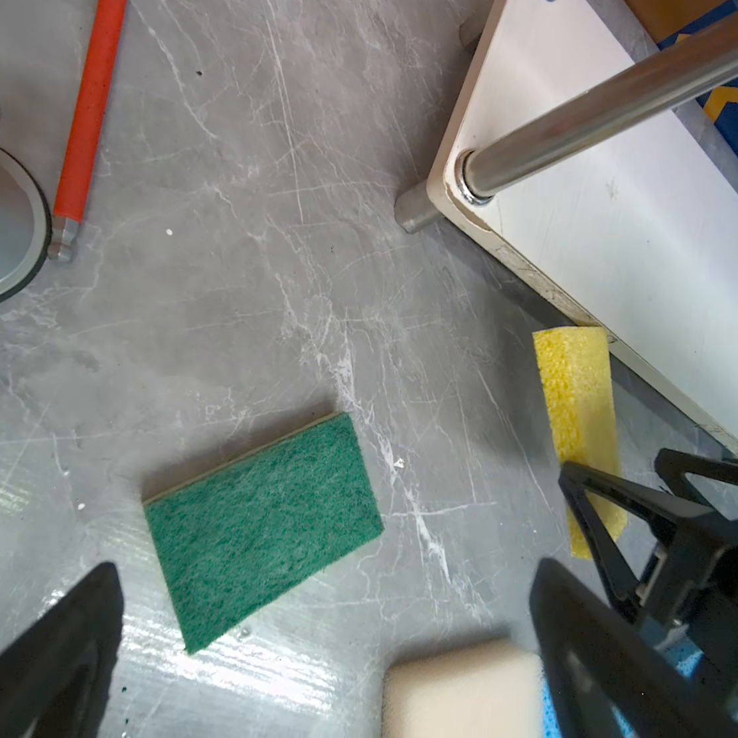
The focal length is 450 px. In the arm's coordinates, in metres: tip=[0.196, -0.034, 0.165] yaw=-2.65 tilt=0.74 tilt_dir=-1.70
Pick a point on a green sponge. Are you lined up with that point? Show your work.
Green sponge: pixel (280, 512)
Spot straight below the gripper: (199, 475)
Offset right in the picture: about 0.039 m
Offset up in the picture: about -0.020 m
Picture right, in the arm's axes = (cos(yaw), sin(yaw)) = (cos(-2.65), sin(-2.65)) = (-0.882, -0.472)
Picture up, in the arm's axes = (-sin(yaw), cos(yaw)) = (0.472, -0.882)
Move = offset right * picture right + offset up * picture up = 0.039 * (-0.882, -0.472) + (-0.020) * (0.472, -0.882) = (-0.044, -0.001) m
Target = tip + move = (0.196, -0.034) + (-0.044, -0.001) = (0.152, -0.035) m
Length of the move = sqrt((-0.044)^2 + (-0.001)^2) = 0.044 m
Lined up (within 0.02 m)? 0.044 >= 0.02, so no
